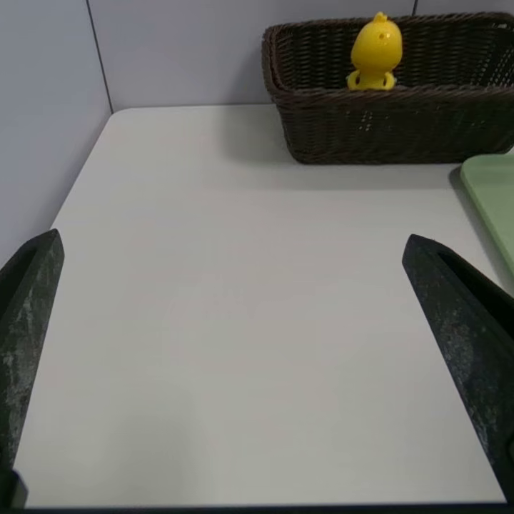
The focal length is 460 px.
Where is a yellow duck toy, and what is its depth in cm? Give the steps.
Position in the image: (377, 45)
Edge pixels: (352, 49), (401, 56)
Size in the image = √((401 - 352)² + (56 - 49)²) = 49 px
Physical size ≈ 5.2 cm
Distance = focal length × physical size / size in the image = 460 × 5.2 / 49 = 48.8 cm
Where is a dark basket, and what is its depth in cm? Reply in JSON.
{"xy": [485, 72], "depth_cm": 55.6}
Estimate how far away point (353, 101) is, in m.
0.43
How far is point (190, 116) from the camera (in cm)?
64.4
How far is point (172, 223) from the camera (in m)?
0.47
